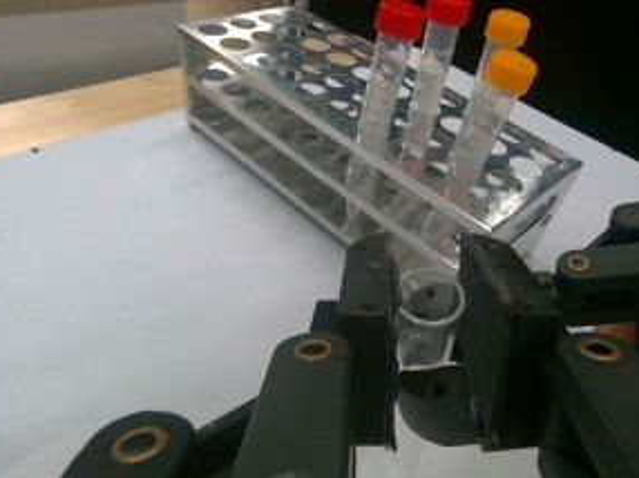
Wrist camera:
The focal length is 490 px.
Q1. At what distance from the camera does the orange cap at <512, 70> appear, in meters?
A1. 0.205 meters

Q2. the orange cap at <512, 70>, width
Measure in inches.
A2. 0.8 inches

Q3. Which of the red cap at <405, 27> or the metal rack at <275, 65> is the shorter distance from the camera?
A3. The red cap

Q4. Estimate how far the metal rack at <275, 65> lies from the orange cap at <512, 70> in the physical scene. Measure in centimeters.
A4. 14.8 centimeters

